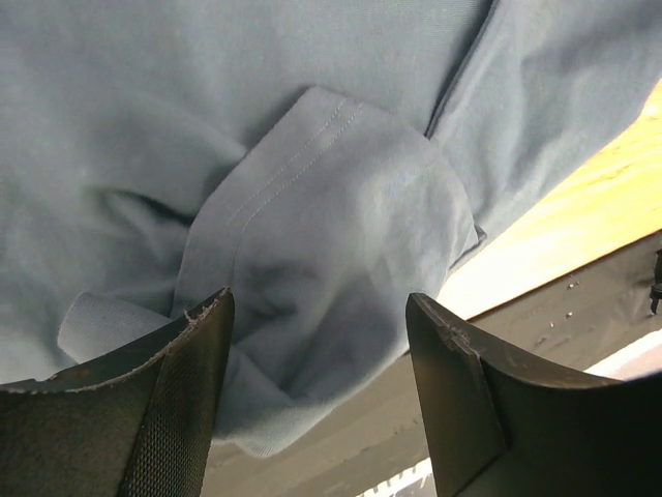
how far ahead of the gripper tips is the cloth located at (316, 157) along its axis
5.5 cm
